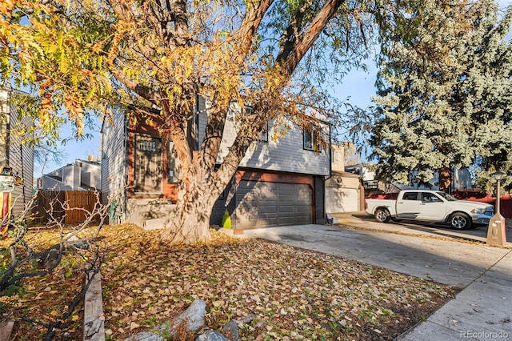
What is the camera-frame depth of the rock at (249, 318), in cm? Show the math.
Edge pixels: (241, 322), (256, 315)
Real span across the line of sight ≈ 19.1 cm
Span in pixels = √((256 - 241)² + (322 - 315)²) = 17 px
Focal length ≈ 280 px
Depth = focal length · real span / span in pixels = 280 · 19.1 / 17 = 314.6 cm
